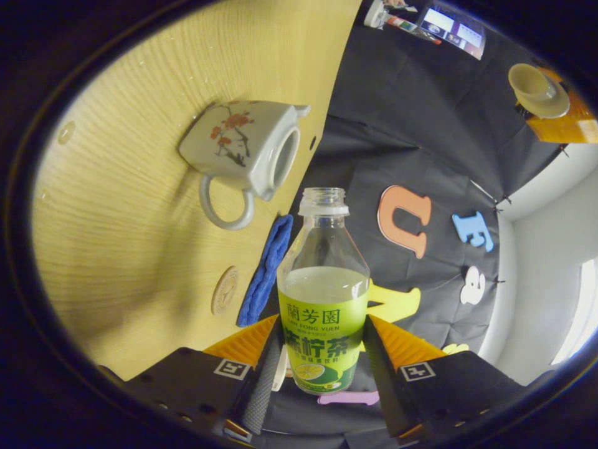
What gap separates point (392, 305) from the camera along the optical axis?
2.287 feet

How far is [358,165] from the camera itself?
86.6 centimetres

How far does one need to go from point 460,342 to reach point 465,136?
4.264 feet

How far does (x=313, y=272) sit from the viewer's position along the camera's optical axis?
0.368ft

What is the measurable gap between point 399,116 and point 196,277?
105.9cm

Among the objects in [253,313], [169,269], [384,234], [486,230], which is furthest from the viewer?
[486,230]

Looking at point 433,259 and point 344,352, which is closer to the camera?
point 344,352

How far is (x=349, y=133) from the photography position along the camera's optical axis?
0.909m

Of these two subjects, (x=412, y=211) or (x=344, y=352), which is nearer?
(x=344, y=352)

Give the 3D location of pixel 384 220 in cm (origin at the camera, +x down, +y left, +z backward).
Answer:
(-2.1, -36.7, -80.3)

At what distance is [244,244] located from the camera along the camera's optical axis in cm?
34.9

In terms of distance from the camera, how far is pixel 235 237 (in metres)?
0.299

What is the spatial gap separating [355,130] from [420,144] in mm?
400

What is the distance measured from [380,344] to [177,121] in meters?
0.206

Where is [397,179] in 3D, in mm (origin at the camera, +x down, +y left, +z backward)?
(-259, -480, -876)

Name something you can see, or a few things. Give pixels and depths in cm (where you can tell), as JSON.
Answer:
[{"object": "blue cloth", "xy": [266, 268], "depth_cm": 48.1}, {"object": "water bottle", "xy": [323, 311]}, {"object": "open teapot", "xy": [242, 156]}, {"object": "round coaster", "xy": [226, 290], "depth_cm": 29.3}, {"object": "counter", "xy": [132, 249]}, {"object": "teapot lid", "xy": [537, 91]}]

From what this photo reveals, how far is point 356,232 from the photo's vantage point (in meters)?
0.773

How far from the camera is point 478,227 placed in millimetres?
895
